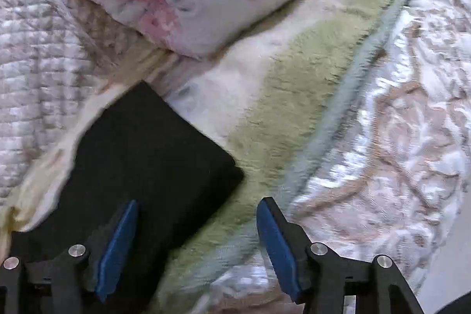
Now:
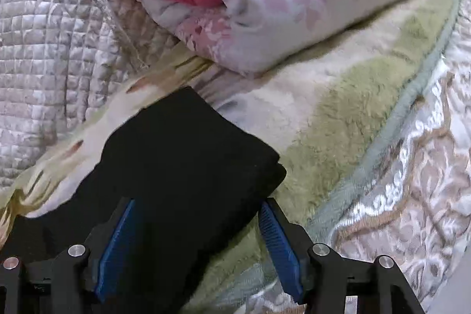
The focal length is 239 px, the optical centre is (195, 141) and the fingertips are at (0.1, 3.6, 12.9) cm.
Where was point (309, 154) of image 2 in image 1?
[258, 131]
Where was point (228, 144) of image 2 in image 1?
[176, 137]
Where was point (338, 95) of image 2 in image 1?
[284, 64]
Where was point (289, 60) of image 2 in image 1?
[242, 36]
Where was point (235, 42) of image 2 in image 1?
[183, 29]
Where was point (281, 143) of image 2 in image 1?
[229, 124]
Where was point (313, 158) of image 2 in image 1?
[262, 135]
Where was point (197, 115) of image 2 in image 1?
[150, 109]
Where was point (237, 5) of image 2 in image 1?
out of view
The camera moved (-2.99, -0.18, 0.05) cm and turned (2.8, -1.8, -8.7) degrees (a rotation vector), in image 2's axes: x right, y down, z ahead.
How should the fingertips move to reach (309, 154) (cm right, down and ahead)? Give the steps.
Match in image 1: (258, 131)
Lens distortion: too large to triangulate
Depth ≈ 13.8 cm
Right of the camera ≈ 7.2 cm
Down from the camera ≈ 0.8 cm
Offset = (right, down, depth) − fingertips = (7.2, 0.8, 13.8) − (0.1, 3.6, 12.9) = (7.1, -2.8, 0.9) cm
Would closing now pinch that exact spot? no
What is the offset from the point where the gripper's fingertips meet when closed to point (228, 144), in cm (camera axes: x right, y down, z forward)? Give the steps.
Match in image 1: (176, 137)
Lens distortion: small
Corrected for the turn = (176, 137) rotated by (-2.8, 1.8, 8.7) degrees = (183, 146)
Shift in x = 183 − 228 = -45 px
Pixels from centre = 183 − 195 = -12 px
Depth = (focal length × move right − pixels from centre × move ahead) / shift = (239 × (-2.99) − (-12) × 0.05) / (-45) = (-714.61 − (-0.6)) / (-45) = -714.01 / (-45) = 15.9 cm
Right of the camera = (x − centre x) × depth / focal length = (228 − 195) × 15.9 / 239 = 2.2 cm
Down from the camera = (y − centre y) × depth / focal length = (144 − 141) × 15.9 / 239 = 0.2 cm
Offset = (right, down, depth) − fingertips = (2.2, 0.2, 15.9) − (0.1, 3.6, 12.9) = (2.1, -3.4, 3.0) cm
Would closing now pinch that exact spot? no
